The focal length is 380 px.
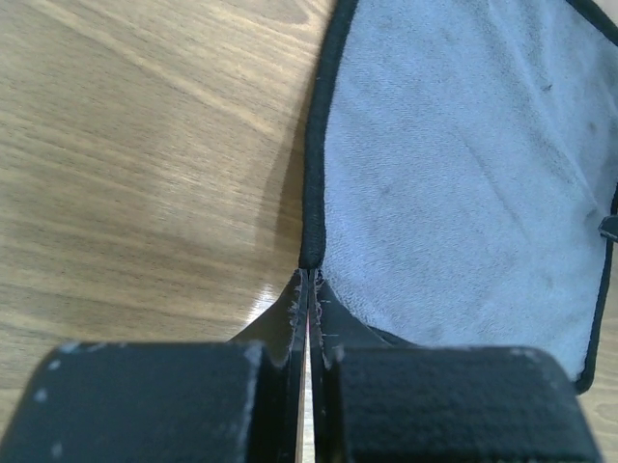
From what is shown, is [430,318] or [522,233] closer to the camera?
[430,318]

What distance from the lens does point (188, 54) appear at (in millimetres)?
151

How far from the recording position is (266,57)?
0.167 metres

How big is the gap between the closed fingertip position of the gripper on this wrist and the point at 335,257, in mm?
35

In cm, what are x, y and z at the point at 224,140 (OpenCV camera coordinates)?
(-3.7, -3.7, 15.8)

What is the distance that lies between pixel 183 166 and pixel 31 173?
0.050 m

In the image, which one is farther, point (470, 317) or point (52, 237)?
point (470, 317)

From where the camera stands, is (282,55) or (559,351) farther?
(559,351)

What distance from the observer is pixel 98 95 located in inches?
5.32

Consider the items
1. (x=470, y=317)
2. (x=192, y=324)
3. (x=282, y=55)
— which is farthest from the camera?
(x=470, y=317)

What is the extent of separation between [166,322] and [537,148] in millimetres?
260

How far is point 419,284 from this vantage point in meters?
0.209

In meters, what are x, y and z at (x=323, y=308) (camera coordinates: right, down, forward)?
(0.003, 0.021, 0.100)

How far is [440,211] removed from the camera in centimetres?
21.8

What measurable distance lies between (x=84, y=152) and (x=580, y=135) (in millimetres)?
330

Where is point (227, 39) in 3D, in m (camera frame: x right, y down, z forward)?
(-0.036, -0.080, 0.159)

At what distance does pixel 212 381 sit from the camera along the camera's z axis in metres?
0.031

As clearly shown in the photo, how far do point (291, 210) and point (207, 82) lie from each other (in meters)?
0.064

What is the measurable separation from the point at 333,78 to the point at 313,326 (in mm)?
132

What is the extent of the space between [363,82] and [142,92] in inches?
4.20

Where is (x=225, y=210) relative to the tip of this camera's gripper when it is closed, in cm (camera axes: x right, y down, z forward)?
(-3.4, -2.5, 0.8)

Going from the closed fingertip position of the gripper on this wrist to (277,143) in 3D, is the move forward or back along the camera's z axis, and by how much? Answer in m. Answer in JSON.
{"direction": "forward", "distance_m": 0.020}

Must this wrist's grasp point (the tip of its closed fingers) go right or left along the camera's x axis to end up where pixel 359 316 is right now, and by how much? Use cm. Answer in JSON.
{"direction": "right", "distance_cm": 2.6}

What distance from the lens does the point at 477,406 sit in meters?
0.030

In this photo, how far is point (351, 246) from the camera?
0.186 m

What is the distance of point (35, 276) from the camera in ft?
0.412

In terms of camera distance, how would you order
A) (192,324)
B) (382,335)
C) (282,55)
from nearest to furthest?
1. (192,324)
2. (282,55)
3. (382,335)
